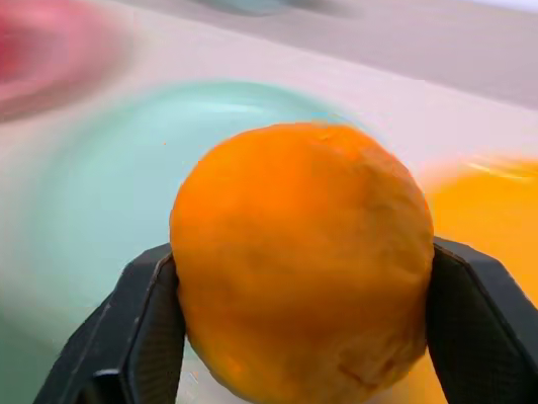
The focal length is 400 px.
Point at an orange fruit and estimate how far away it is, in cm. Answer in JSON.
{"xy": [300, 278], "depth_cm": 7.1}
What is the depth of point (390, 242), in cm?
7.6
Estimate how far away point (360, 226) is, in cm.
7.4
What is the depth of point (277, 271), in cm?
7.2
